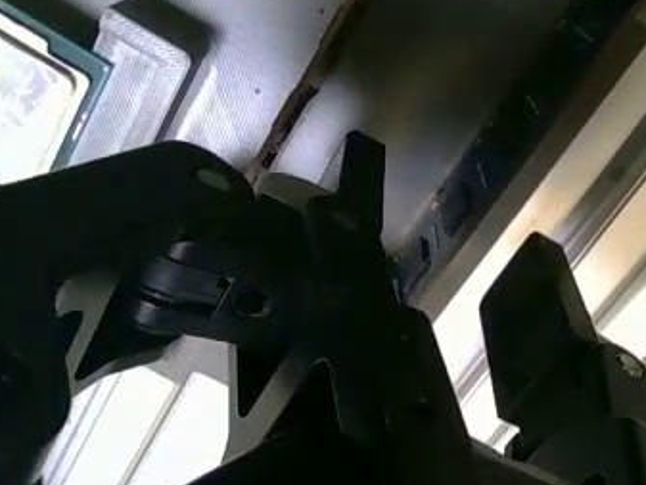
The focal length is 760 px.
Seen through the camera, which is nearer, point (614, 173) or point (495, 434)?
point (614, 173)

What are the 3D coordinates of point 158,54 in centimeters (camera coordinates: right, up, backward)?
(-3.0, 3.5, -14.5)

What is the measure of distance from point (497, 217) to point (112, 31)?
0.088m

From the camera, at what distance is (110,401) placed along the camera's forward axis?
8.09 inches

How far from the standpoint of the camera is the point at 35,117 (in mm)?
151

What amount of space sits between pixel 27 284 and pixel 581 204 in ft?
0.403

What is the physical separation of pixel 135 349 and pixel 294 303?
23 millimetres

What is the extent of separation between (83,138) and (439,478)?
11.0 cm

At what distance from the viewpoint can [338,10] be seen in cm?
14.6

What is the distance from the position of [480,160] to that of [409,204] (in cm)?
2.0

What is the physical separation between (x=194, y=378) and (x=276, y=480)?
0.126 meters

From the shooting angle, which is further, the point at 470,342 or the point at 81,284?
the point at 470,342

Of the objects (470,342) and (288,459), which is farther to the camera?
(470,342)

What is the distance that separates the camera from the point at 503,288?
0.148 meters

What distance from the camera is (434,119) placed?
15.4 centimetres

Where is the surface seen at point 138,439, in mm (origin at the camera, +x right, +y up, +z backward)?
(-49, -53, -210)

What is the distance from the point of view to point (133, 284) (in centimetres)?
10.1

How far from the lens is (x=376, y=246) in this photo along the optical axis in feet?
0.363

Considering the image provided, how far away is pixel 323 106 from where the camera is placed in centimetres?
15.5

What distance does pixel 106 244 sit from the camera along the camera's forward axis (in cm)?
9.3

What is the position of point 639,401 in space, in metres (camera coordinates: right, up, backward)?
(0.046, -0.023, -0.106)

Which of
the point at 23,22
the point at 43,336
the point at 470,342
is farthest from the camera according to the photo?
the point at 470,342

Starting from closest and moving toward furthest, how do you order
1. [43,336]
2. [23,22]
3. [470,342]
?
1. [43,336]
2. [23,22]
3. [470,342]
